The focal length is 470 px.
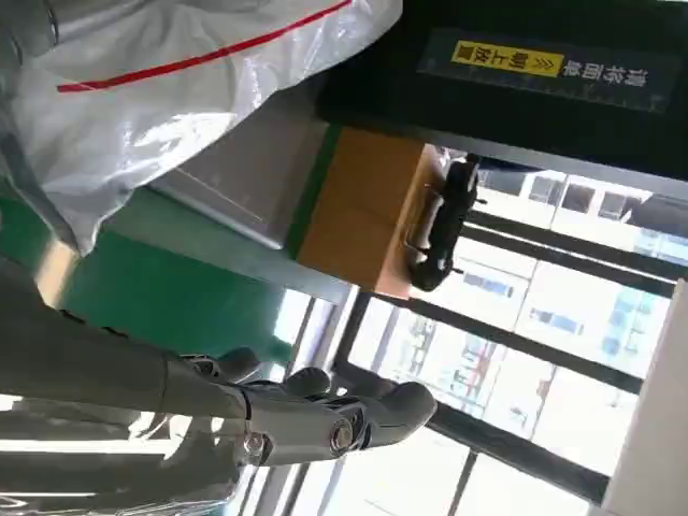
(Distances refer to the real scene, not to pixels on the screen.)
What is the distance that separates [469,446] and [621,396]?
89.2cm

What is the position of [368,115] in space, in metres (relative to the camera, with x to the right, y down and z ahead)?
(0.024, -0.147, 0.483)

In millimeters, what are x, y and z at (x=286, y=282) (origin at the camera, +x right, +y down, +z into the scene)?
(-81, 34, 644)

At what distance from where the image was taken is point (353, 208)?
631 mm

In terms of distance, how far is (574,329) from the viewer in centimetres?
287.7

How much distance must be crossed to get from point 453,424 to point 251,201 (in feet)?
9.129

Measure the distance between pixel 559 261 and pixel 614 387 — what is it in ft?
2.588

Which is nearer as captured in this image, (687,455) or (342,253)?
(342,253)

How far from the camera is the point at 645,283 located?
280.1 cm

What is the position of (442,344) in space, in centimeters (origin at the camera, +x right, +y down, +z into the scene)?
(63.9, 56.9, 310.1)

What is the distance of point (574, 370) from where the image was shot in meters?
2.790

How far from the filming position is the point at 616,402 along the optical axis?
2.688 meters

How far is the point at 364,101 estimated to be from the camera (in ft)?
1.588

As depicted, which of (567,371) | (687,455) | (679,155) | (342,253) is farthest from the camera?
(567,371)

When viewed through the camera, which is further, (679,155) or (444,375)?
(444,375)

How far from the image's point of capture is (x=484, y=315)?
121.31 inches

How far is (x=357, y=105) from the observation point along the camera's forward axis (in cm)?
48.7

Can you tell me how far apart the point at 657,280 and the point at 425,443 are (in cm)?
166.6

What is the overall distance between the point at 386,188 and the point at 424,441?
2.661 meters

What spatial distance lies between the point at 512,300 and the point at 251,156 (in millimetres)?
2897

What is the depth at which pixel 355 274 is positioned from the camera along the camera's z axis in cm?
62.5

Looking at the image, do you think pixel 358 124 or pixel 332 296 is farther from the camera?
pixel 332 296

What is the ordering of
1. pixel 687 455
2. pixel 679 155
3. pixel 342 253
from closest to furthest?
1. pixel 679 155
2. pixel 342 253
3. pixel 687 455
